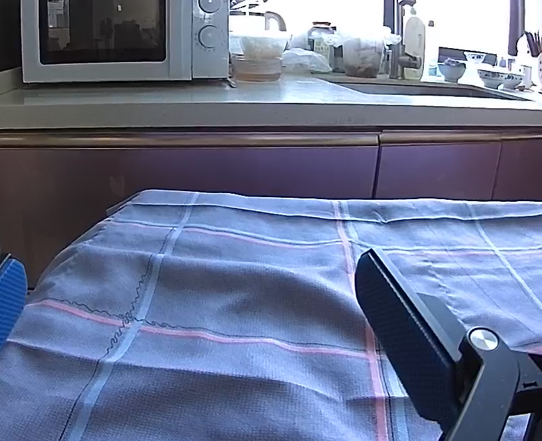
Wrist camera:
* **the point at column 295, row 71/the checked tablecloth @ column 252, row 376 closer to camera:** the checked tablecloth @ column 252, row 376
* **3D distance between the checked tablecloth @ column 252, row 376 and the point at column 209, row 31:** 73.3 centimetres
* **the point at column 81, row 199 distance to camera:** 65.0 centimetres
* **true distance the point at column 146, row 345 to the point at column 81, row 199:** 48.1 centimetres
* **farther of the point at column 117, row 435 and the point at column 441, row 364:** the point at column 117, row 435
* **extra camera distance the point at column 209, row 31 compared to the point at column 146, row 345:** 52.3 centimetres
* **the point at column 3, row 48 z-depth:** 70.1 centimetres
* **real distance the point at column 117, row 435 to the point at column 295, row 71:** 112.1 centimetres
